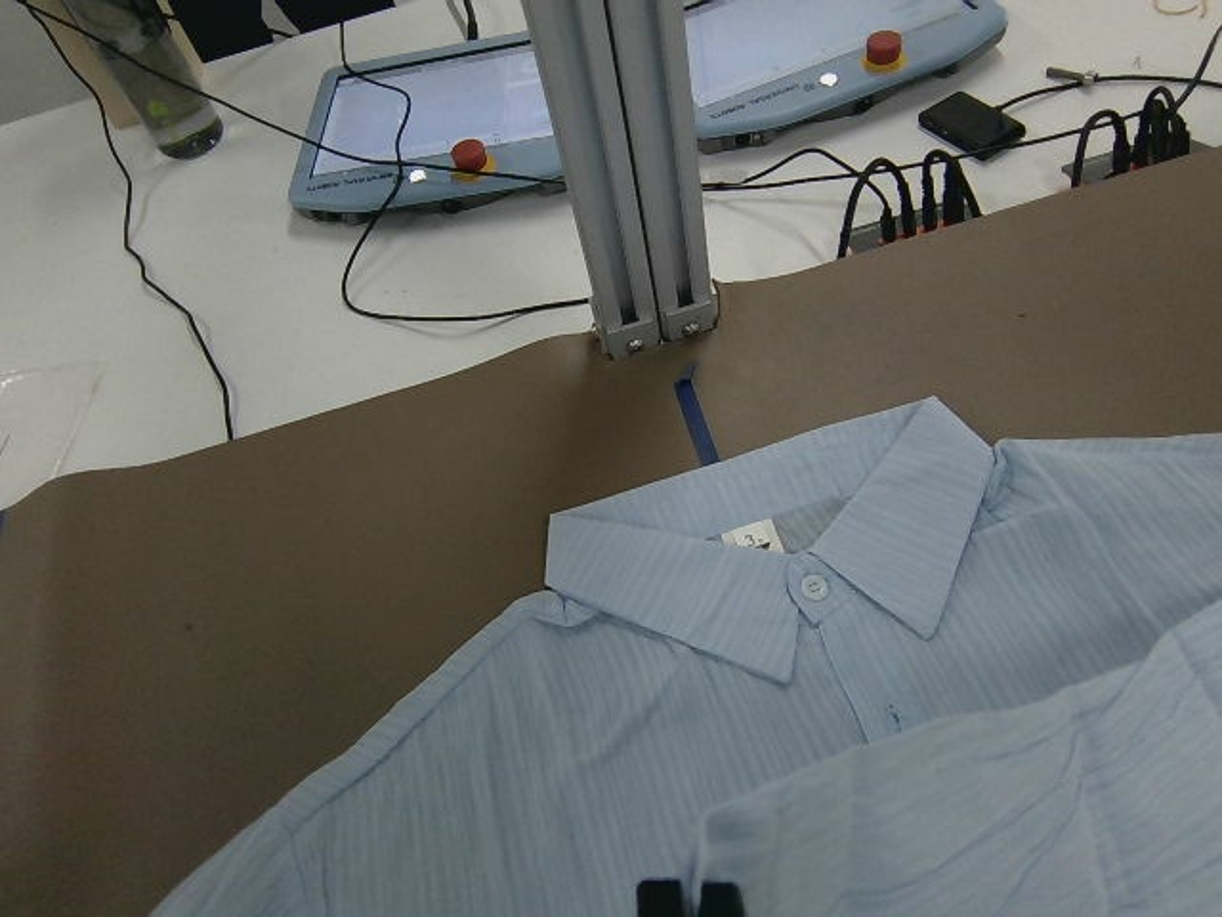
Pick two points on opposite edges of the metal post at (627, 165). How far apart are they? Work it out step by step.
Physical size ≈ 6.1 cm
Opposite edges: (565, 179), (696, 150)
Size in the image = √((696 - 565)² + (179 - 150)²) = 134 px
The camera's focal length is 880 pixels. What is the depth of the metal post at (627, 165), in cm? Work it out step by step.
Distance = focal length × physical size / size in the image = 880 × 6.1 / 134 = 40.1 cm
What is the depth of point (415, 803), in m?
0.373
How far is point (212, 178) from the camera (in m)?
0.871
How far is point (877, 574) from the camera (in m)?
0.401
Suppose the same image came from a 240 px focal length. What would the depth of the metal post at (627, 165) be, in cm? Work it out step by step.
Distance = focal length × physical size / size in the image = 240 × 6.1 / 134 = 10.9 cm
